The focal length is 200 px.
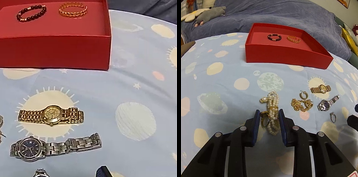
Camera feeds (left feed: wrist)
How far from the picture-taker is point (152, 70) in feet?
0.855

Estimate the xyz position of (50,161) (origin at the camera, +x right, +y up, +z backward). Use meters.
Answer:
(-0.033, -0.066, -0.166)

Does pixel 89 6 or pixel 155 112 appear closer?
pixel 155 112

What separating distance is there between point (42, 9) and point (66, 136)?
11.91 inches

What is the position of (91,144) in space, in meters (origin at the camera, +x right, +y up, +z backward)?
(0.004, -0.052, -0.177)

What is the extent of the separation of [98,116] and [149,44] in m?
0.170

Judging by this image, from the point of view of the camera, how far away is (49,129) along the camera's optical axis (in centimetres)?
19.1

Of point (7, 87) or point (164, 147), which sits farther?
point (7, 87)

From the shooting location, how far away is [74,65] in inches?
9.69

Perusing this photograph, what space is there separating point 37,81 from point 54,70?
0.027 meters

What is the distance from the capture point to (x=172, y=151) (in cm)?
17.9

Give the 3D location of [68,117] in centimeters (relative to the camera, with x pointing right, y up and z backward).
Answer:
(-2.0, -3.0, -19.9)

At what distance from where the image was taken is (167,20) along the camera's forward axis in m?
0.739

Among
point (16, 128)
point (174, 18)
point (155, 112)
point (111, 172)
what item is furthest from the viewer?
point (174, 18)

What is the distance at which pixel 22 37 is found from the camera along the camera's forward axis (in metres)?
0.217

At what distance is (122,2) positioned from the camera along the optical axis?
0.733 metres

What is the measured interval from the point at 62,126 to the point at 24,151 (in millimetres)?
46

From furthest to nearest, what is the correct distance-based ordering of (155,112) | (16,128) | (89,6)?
(89,6)
(155,112)
(16,128)

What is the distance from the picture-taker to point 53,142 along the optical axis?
7.04 inches

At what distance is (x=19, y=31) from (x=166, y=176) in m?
0.313

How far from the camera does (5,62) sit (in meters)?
0.245

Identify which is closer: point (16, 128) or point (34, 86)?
point (16, 128)

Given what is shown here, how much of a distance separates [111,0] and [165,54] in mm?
535
